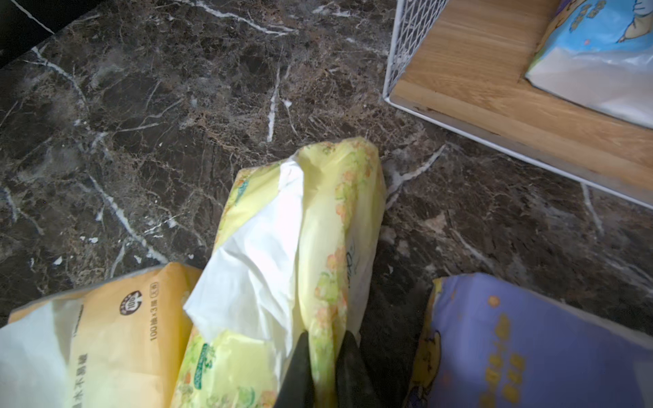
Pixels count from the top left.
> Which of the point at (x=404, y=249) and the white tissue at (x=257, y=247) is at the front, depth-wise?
Closer: the white tissue at (x=257, y=247)
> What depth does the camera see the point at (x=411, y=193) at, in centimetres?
The point at (x=411, y=193) sits about 16.7 centimetres away.
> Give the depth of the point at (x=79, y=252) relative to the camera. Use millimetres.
The camera is 188 millimetres from the point at (x=79, y=252).
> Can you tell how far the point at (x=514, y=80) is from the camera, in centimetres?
Depth: 17.1 centimetres.
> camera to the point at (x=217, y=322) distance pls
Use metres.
It's roughly 0.091 metres from the lens.
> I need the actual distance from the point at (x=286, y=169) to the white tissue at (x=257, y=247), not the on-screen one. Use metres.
Roughly 0.036 metres.
